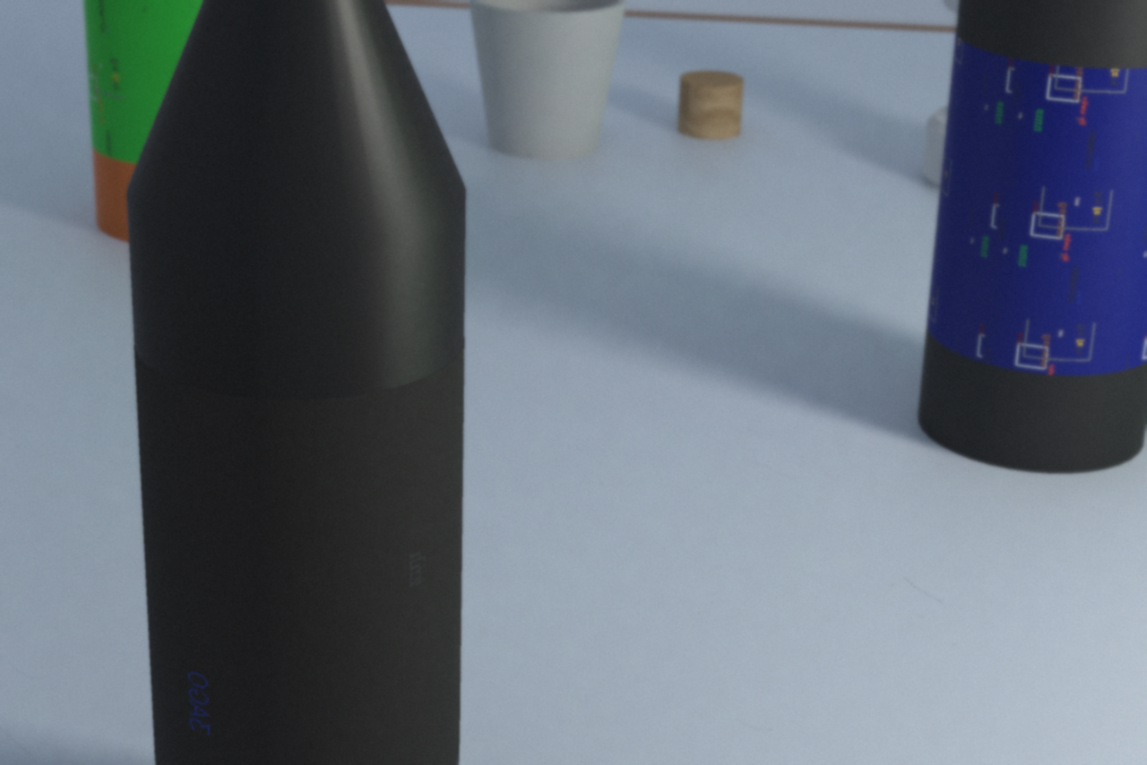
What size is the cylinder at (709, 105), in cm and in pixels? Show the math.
Physical size ≈ 4.0 cm
Edges: (708, 139), (712, 71)
Size in pixels = sqrt((712 - 708)^2 + (139 - 71)^2) = 68 px
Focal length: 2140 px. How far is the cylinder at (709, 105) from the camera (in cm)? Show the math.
Depth = focal length * physical size / size in pixels = 2140 * 4.0 / 68 = 125.9 cm
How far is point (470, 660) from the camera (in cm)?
66.0
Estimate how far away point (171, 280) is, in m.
0.460
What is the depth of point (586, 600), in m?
0.698
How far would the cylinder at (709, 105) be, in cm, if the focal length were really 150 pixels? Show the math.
Depth = focal length * physical size / size in pixels = 150 * 4.0 / 68 = 8.8 cm
